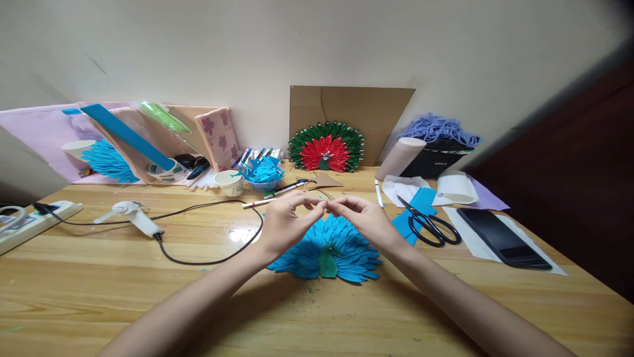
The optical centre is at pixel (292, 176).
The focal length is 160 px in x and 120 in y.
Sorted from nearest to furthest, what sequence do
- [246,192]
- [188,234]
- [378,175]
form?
1. [188,234]
2. [246,192]
3. [378,175]

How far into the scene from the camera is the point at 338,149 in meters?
0.49

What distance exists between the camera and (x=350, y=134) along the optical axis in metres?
0.47

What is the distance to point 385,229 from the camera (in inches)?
8.08

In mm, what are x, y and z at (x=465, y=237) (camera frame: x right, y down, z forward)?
(378, 177, 341)

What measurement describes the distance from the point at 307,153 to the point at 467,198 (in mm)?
455

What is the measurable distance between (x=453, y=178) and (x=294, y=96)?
562 mm

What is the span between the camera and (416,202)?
1.360ft

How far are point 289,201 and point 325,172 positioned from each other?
1.122 feet

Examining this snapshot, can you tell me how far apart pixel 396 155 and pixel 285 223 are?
386 millimetres

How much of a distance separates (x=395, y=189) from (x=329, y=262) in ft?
1.08

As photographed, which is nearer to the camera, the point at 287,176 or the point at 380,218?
the point at 380,218

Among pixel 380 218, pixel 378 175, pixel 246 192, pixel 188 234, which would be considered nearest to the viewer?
pixel 380 218

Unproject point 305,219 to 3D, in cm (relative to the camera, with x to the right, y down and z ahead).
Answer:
(1.8, 7.6, 20.6)

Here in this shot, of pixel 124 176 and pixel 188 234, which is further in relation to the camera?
pixel 124 176

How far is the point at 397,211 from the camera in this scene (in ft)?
1.29

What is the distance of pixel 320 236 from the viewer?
0.32 meters

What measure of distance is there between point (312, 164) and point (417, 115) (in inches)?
13.96

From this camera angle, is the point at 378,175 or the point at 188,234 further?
the point at 378,175

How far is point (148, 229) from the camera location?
0.32 m

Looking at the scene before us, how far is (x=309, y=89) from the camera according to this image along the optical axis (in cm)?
40.1

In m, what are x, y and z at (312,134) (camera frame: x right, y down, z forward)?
(0.065, -0.169, 0.481)

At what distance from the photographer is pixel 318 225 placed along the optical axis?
345 millimetres
